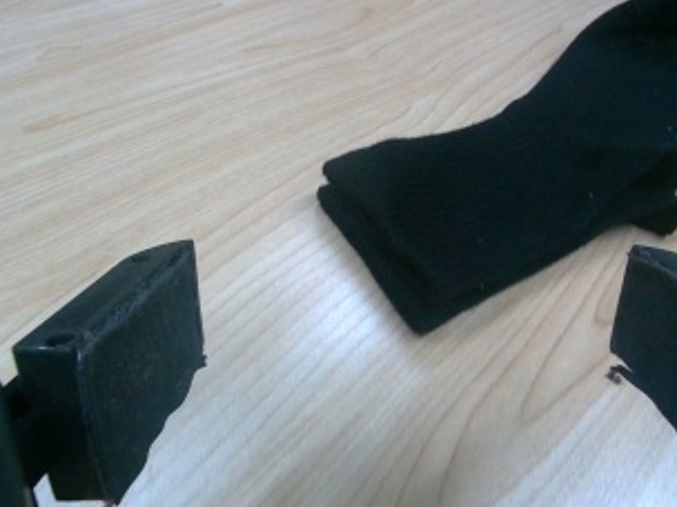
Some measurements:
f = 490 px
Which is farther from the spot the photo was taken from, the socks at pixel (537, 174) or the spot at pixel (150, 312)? the socks at pixel (537, 174)
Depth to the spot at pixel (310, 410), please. ~0.141 meters
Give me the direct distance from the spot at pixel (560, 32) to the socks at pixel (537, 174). ~0.167 meters
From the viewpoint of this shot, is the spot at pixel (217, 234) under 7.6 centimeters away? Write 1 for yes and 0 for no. 0
